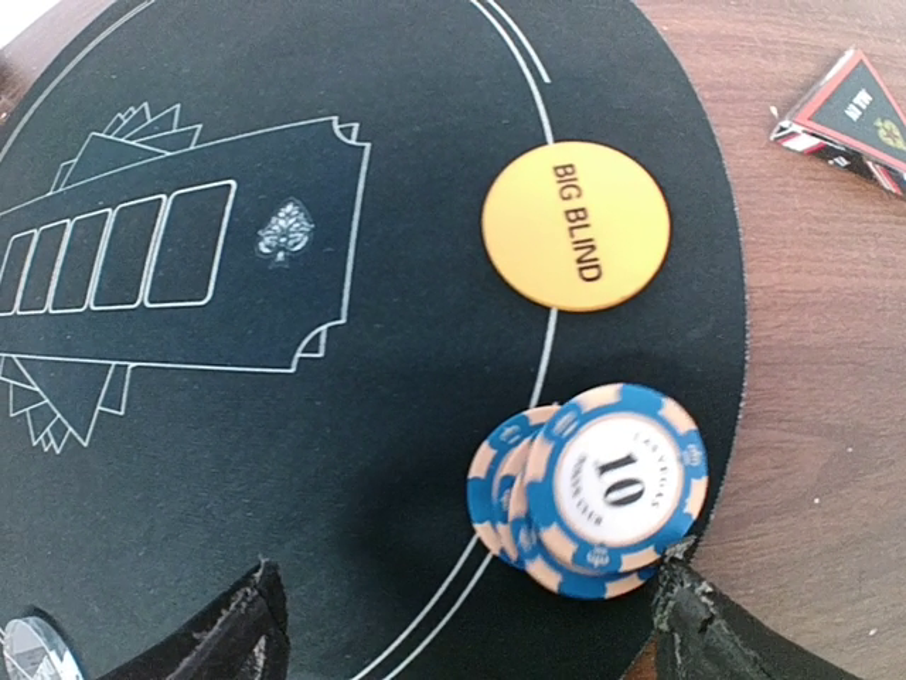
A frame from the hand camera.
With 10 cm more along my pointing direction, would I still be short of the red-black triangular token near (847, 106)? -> nope
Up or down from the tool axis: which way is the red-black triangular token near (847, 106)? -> up
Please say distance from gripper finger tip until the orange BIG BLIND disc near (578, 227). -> approximately 9.1 cm
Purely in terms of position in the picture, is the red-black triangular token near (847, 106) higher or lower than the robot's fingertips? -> higher
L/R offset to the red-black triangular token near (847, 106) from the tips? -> 12.2 cm right
